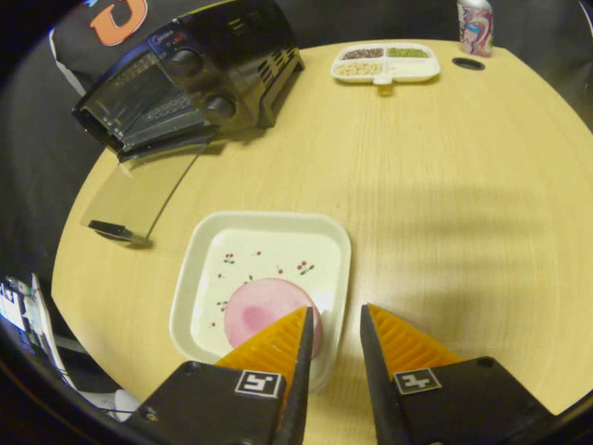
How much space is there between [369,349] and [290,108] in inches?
11.93

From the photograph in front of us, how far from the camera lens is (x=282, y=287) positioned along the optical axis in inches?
6.41

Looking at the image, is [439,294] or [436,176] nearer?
[439,294]

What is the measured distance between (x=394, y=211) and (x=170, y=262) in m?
0.225

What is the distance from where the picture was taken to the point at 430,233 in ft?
0.506

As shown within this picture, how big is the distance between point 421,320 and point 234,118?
27.6 cm

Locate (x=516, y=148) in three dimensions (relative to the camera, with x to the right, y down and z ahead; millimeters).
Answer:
(210, -81, 150)

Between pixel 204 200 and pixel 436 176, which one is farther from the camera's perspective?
pixel 204 200

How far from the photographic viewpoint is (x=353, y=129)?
0.744 feet

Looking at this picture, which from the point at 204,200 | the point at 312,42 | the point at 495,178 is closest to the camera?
the point at 495,178

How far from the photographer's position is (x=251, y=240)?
0.203 metres

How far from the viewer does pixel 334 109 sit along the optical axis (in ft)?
0.829

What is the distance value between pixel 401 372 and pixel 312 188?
0.174 m

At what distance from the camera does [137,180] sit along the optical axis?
1.187 feet

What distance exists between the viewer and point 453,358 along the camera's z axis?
71 millimetres

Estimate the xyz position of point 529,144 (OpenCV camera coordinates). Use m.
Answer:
(0.233, -0.089, 0.144)

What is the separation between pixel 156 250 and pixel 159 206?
69 millimetres

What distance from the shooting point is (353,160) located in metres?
0.208

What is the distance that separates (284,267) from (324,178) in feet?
0.306

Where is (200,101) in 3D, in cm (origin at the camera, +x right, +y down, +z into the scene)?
(-11.0, -14.5, 21.7)

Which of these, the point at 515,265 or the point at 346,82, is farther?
the point at 346,82

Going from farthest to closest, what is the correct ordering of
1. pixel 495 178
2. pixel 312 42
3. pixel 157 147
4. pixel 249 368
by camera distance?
pixel 312 42 → pixel 157 147 → pixel 495 178 → pixel 249 368

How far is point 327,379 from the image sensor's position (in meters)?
0.129
